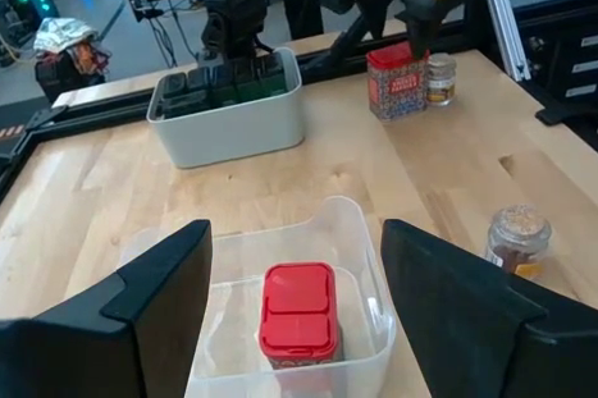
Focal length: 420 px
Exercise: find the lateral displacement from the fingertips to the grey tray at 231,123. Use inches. Approximately 1.6 in left.
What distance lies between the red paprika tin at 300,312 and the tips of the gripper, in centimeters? Around 16.6 cm, I'd say.
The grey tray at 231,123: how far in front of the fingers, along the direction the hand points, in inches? The grey tray at 231,123 is 15.6 in ahead.
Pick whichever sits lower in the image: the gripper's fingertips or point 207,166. The gripper's fingertips are lower in the image.
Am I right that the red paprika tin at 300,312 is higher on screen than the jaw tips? No.
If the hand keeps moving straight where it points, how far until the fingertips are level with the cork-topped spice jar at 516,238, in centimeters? Around 17.7 cm to go.
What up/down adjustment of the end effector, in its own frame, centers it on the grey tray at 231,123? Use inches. The up/down offset of the grey tray at 231,123 from the tool axis, in the tool frame, is 2.4 in down.
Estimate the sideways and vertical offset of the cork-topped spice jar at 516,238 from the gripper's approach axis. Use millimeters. It's 185 mm right and 97 mm down in the gripper's frame.
